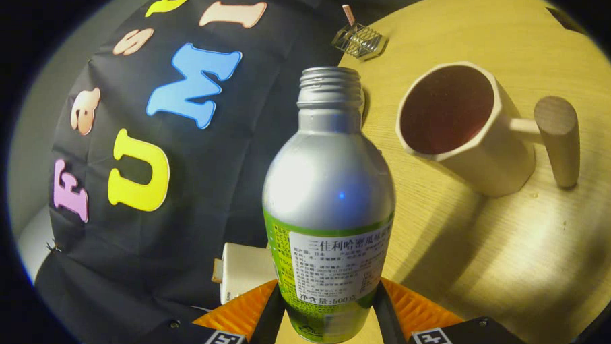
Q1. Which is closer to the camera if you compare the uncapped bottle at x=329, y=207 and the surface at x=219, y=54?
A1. The uncapped bottle at x=329, y=207.

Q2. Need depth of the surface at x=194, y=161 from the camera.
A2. 679 mm.

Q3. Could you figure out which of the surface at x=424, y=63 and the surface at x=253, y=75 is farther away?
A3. The surface at x=253, y=75.

